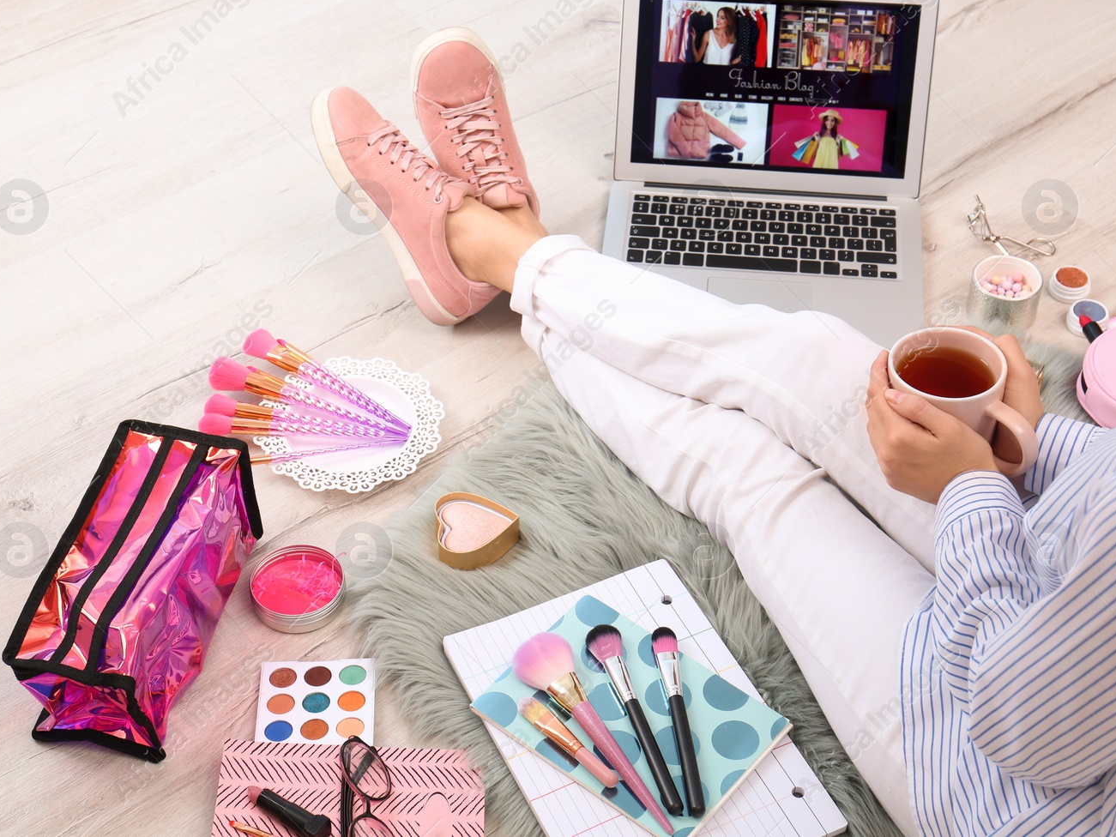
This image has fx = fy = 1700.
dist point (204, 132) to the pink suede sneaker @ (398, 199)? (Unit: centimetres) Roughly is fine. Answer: about 30 centimetres
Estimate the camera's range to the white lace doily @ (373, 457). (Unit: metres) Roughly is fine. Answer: about 1.45 metres
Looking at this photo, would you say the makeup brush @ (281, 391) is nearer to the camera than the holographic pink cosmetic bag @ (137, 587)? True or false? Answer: false
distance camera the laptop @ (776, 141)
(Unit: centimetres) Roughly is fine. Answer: about 158 centimetres
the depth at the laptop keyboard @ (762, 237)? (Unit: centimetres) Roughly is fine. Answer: about 157 centimetres
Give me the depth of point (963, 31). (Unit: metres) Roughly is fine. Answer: about 1.87 metres
